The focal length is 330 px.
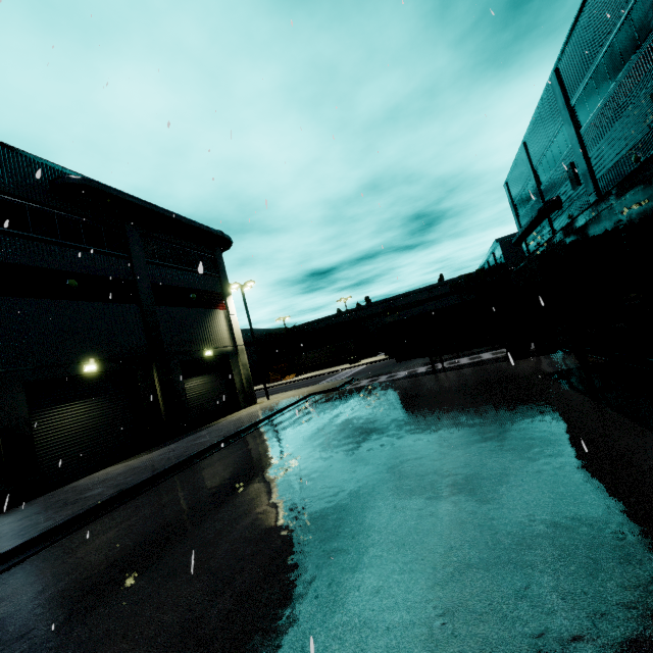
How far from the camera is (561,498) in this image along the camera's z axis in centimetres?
447

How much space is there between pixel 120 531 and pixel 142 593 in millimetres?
3391

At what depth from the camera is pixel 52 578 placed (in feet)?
19.8

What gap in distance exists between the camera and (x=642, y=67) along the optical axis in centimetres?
1286

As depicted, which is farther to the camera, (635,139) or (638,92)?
(635,139)

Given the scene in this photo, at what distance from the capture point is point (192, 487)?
9.38 m

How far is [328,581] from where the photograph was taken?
4.04 metres

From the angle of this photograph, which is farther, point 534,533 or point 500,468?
point 500,468

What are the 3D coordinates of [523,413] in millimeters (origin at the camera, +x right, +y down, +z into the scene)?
(5003, 2211, 8273)

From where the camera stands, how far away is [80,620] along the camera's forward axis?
14.9ft

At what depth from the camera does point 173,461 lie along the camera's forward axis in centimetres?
1224

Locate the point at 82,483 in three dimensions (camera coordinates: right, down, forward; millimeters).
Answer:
(-9513, 6097, 12711)

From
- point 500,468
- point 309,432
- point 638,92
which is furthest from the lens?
point 638,92

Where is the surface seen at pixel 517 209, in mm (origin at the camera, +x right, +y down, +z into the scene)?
(19501, -11908, 33281)

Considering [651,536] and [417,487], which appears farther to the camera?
[417,487]

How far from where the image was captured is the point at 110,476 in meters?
12.5

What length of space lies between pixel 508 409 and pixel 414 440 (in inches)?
111

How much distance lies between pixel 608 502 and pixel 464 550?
197 centimetres

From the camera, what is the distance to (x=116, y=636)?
404cm

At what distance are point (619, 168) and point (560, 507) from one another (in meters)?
19.0

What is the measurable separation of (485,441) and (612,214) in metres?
4.83

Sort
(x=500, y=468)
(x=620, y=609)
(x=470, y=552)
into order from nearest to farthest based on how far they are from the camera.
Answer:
(x=620, y=609) < (x=470, y=552) < (x=500, y=468)

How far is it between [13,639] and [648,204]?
10415 millimetres
